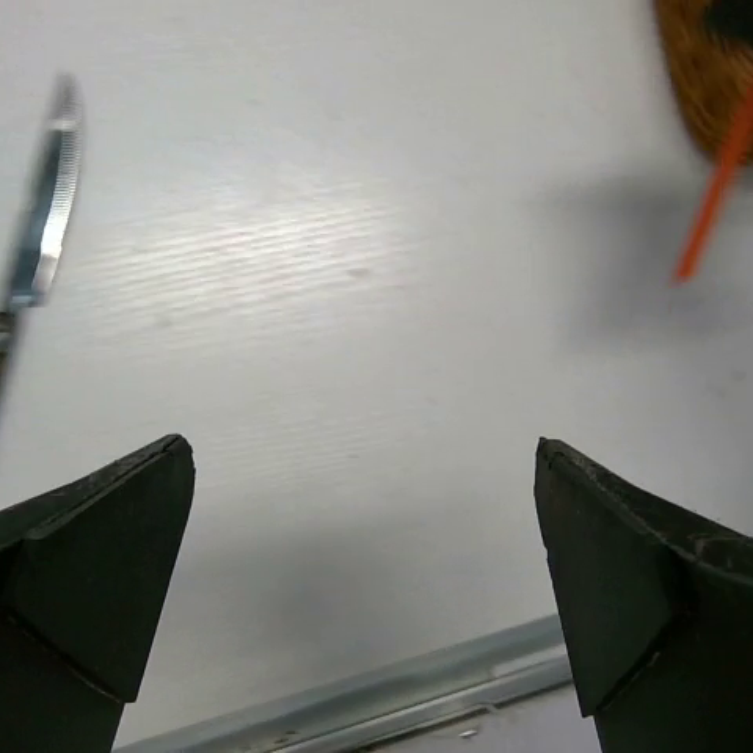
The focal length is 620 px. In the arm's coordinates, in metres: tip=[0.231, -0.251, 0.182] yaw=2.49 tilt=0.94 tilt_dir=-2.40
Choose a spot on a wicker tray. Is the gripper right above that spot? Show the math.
Wicker tray: pixel (711, 71)
Spot straight below the gripper: (299, 426)
Error right in the image ≈ 0.207 m
Error up in the image ≈ 0.184 m
Image right, in the arm's axes = (cos(yaw), sin(yaw)) = (cos(2.49), sin(2.49)) = (-0.795, 0.606)
Image up, in the arm's axes = (-sin(yaw), cos(yaw)) = (-0.606, -0.795)
Move = error right * image right + error up * image up = 0.207 * (-0.795, 0.606) + 0.184 * (-0.606, -0.795) = (-0.276, -0.021) m
New position = tip + move = (0.231, -0.251) + (-0.276, -0.021) = (-0.045, -0.272) m
Length of the move = sqrt((-0.276)^2 + (-0.021)^2) = 0.277 m
Lined up (within 0.02 m)? 0.277 >= 0.02, so no
